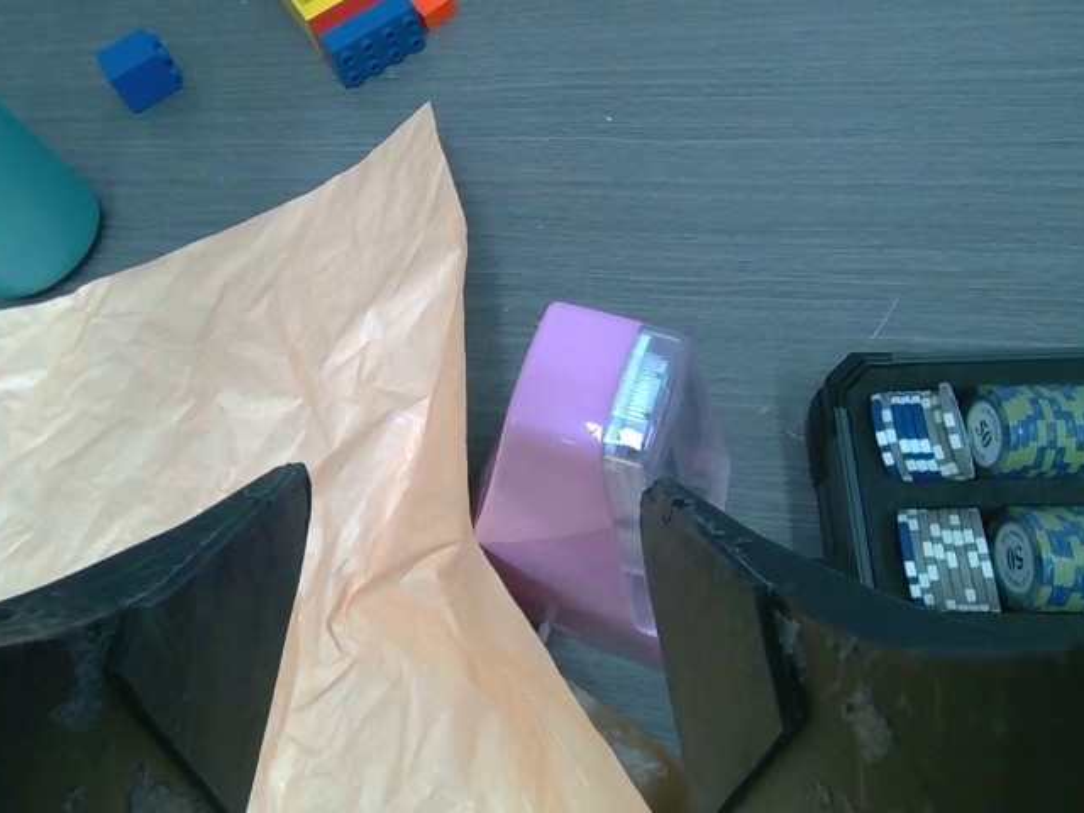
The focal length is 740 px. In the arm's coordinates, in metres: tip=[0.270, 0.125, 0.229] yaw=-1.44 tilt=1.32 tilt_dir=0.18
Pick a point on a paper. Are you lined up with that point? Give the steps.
Paper: at (29, 439)
Where the gripper would land if lowered vertically: (558, 624)
Offset right in the picture ≈ -0.309 m
Offset up in the picture ≈ 0.112 m
Picture right, in the arm's axes = (cos(yaw), sin(yaw)) = (cos(-1.44), sin(-1.44)) = (0.130, -0.991)
Picture up, in the arm's axes = (-sin(yaw), cos(yaw)) = (0.991, 0.130)
Move = offset right × picture right + offset up × picture up = -0.309 × (0.130, -0.991) + 0.112 × (0.991, 0.130) = (0.071, 0.321) m
Target = tip + move = (0.270, 0.125) + (0.071, 0.321) = (0.341, 0.446) m
Distance to move = √(0.071² + 0.321²) = 0.329 m
Lined up (within 0.02 m)? 0.329 ≥ 0.02, so no
